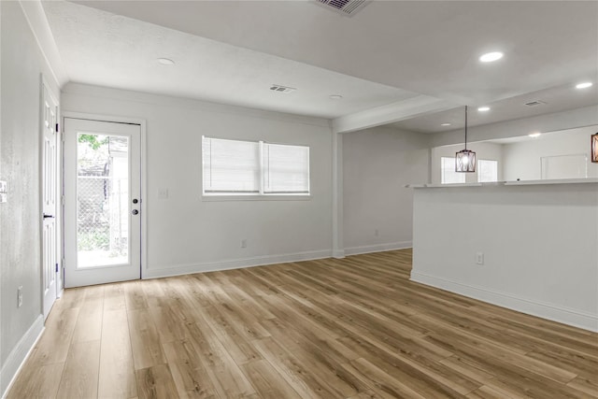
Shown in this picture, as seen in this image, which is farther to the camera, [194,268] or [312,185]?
[312,185]

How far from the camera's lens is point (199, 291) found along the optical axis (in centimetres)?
385

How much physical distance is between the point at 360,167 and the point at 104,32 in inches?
186

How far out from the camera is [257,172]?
5.32 meters

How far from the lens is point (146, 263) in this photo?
441 centimetres

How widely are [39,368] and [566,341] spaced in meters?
3.76

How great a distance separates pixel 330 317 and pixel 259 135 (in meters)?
3.27

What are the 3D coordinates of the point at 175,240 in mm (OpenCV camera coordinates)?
(-1761, 585, 4605)

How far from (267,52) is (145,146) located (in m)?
2.53

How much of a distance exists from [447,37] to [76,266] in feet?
15.4

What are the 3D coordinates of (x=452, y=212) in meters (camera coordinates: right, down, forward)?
(1.83, 0.16, 3.86)

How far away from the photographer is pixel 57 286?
359cm

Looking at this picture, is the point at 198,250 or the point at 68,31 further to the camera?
the point at 198,250

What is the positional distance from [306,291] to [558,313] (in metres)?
2.42

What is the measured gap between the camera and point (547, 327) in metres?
2.77

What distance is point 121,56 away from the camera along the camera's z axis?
3.19 meters

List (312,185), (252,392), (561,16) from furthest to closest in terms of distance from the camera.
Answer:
(312,185)
(561,16)
(252,392)

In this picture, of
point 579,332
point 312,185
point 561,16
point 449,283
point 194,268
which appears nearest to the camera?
point 561,16

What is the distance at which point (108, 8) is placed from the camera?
2.04 meters

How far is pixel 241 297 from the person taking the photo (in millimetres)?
3596

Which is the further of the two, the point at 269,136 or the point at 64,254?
the point at 269,136

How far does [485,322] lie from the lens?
2.85 m

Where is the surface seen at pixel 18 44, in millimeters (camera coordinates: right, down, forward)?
(-1829, -1010, 2109)
